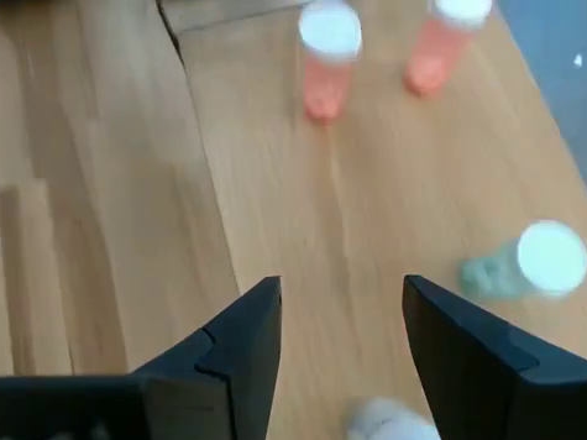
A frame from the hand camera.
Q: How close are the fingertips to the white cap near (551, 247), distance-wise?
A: About 8.5 centimeters
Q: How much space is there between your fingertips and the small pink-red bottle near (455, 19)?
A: About 13.4 centimeters
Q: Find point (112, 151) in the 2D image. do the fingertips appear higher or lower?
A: Lower
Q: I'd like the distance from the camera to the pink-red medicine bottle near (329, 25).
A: About 16.9 centimeters
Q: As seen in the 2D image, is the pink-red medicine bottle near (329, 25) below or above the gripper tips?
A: Above
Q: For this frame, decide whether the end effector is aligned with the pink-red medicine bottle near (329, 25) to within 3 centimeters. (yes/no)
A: No
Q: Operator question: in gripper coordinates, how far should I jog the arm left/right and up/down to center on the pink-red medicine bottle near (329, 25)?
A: Left: 0.3 centimeters, then up: 7.5 centimeters
